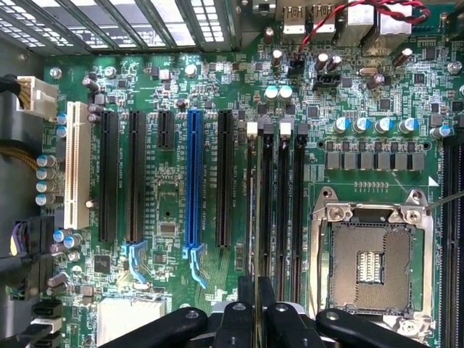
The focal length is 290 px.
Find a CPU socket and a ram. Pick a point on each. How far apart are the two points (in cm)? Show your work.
CPU socket: at (370, 261), depth ≈ 18.4 cm
Ram: at (259, 210), depth ≈ 19.0 cm
Offset in the image plane ≈ 7.9 cm
Depth offset = 19.0 − 18.4 = 0.6 cm
Distance = √(offset in the image plane² + depth offset²) = √(7.9² + 0.6²) = 7.9 cm
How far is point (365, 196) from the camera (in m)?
0.186
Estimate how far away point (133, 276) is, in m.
0.201
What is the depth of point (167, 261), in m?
0.199
